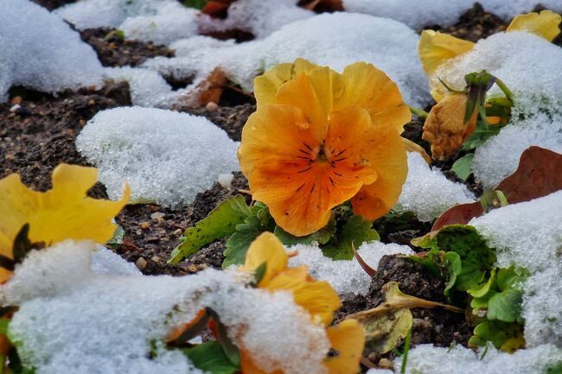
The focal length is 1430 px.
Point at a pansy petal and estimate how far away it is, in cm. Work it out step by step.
Position in the image: (386, 176)
Endpoints: (370, 219), (397, 133)
Apparent span = √((397 - 370)² + (219 - 133)²) = 90 px
Physical span ≈ 2.8 cm
Depth = focal length · physical span / apparent span = 1430 · 2.8 / 90 = 44.5 cm
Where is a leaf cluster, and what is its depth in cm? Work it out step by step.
Position in the image: (262, 221)
Endpoints: (184, 233), (376, 231)
Apparent span = √((376 - 184)² + (233 - 231)²) = 192 px
Physical span ≈ 6.1 cm
Depth = focal length · physical span / apparent span = 1430 · 6.1 / 192 = 45.4 cm
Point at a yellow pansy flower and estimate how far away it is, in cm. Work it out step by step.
Position in the image: (457, 47)
Endpoints: (421, 62), (559, 15)
Apparent span = √((559 - 421)² + (62 - 15)²) = 146 px
Physical span ≈ 5.4 cm
Depth = focal length · physical span / apparent span = 1430 · 5.4 / 146 = 52.9 cm
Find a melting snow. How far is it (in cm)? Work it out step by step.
Position in the image: (157, 154)
Endpoints: (76, 142), (237, 164)
Apparent span = √((237 - 76)² + (164 - 142)²) = 162 px
Physical span ≈ 6.0 cm
Depth = focal length · physical span / apparent span = 1430 · 6.0 / 162 = 53.0 cm
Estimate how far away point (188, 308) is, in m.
0.347
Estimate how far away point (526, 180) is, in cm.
44.0
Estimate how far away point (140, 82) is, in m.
0.610
